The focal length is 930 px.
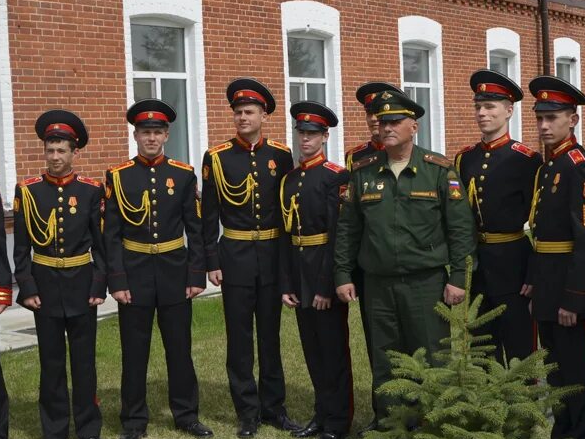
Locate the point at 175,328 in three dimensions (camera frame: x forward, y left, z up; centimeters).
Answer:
(623, 77, -72)

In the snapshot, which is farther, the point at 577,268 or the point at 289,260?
the point at 289,260

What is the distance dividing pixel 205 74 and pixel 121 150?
61.6 inches

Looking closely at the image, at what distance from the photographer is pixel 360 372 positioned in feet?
25.1

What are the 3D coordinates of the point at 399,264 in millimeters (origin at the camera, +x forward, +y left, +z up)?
(5319, -618, -259)

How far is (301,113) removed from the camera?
6.20 m

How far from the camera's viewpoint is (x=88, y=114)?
10.6m

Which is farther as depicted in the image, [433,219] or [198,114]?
[198,114]

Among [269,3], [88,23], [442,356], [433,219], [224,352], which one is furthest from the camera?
[269,3]

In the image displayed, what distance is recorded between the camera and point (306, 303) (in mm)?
6074

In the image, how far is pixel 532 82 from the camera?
527cm

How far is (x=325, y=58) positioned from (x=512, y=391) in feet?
32.4

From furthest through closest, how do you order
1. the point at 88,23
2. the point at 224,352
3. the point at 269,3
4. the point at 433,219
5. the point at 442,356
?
the point at 269,3, the point at 88,23, the point at 224,352, the point at 433,219, the point at 442,356

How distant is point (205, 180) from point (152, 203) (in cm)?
44

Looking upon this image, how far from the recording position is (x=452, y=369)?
169 inches

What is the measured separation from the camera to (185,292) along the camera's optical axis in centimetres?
619

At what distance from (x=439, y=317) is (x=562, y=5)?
1509 centimetres

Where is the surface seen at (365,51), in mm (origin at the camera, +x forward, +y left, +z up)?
(13975, -1110, 2550)

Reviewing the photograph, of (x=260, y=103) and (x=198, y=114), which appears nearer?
(x=260, y=103)

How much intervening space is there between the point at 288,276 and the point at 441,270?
122cm

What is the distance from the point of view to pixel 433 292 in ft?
17.7

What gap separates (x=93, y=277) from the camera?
6022mm

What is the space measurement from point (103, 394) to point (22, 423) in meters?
0.77
